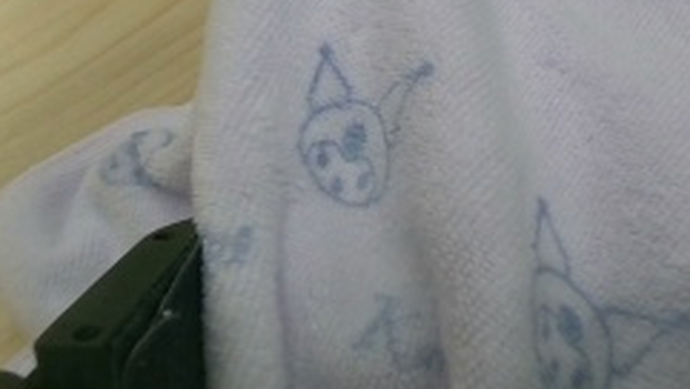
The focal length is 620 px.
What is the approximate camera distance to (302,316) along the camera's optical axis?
3.49 inches

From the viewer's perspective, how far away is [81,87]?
0.231 m

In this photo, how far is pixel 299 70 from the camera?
0.291 feet

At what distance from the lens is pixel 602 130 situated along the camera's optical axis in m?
0.084

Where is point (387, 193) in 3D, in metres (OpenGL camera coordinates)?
(0.006, 0.000, -0.085)

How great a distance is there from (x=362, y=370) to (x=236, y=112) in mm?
40

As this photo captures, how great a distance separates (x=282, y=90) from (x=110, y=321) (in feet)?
0.124

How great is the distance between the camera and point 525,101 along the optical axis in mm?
84

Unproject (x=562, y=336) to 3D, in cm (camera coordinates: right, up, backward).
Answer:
(2.9, -1.9, -8.0)

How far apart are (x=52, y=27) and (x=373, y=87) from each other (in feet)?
0.652

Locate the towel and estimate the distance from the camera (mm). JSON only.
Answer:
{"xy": [459, 84], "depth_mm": 81}

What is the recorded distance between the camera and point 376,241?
86mm

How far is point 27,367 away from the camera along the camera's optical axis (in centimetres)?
17.2

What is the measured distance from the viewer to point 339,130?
8.8cm

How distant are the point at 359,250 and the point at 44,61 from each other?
192 mm
